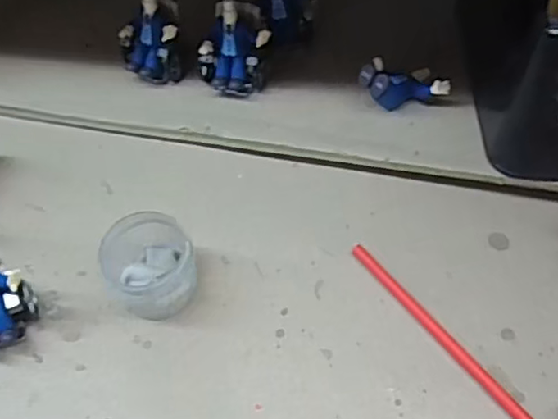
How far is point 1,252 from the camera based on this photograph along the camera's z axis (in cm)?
41.6

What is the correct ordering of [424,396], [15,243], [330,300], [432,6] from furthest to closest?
[432,6] → [15,243] → [330,300] → [424,396]

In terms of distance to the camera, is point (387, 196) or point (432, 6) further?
point (432, 6)

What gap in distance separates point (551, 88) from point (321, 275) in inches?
6.81

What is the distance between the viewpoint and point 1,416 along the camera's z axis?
357mm

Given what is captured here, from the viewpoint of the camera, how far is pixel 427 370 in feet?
1.163

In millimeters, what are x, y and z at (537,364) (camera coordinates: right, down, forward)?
(147, 88, 353)

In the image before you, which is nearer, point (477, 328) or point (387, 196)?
point (477, 328)

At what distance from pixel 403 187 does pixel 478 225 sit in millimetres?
55

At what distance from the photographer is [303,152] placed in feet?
1.400

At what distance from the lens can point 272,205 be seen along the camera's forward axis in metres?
0.424

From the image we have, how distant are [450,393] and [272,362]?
102 mm

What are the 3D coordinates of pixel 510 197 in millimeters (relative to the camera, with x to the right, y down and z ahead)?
(153, -8, 411)

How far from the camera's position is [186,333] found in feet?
1.241

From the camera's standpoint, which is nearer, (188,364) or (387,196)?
(188,364)

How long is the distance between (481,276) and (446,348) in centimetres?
5.5

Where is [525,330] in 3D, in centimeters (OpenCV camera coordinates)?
(14.5, 7.1, 36.5)

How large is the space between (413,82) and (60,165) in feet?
0.868

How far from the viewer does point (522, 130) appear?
1.213 ft

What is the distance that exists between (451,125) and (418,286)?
4.66 inches

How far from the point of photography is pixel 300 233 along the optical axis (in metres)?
0.410

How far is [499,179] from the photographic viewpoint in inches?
15.90

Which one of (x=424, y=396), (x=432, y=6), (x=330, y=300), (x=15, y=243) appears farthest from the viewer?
(x=432, y=6)
